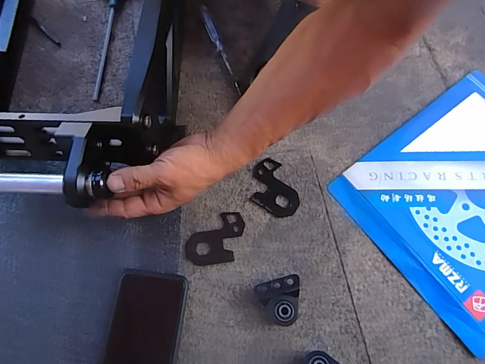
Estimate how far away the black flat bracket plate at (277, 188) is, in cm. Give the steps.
Edge pixels: (275, 160), (275, 216)
True span ≈ 6.9 cm
Apparent span = 216 - 160 = 56 px
Focal length ≈ 330 px
Distance = focal length · true span / apparent span = 330 · 6.9 / 56 = 40.7 cm
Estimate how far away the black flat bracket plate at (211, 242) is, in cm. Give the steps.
Edge pixels: (187, 258), (240, 214)
True span ≈ 8.2 cm
Apparent span = √((240 - 187)² + (258 - 214)²) = 69 px
Distance = focal length · true span / apparent span = 330 · 8.2 / 69 = 39.2 cm
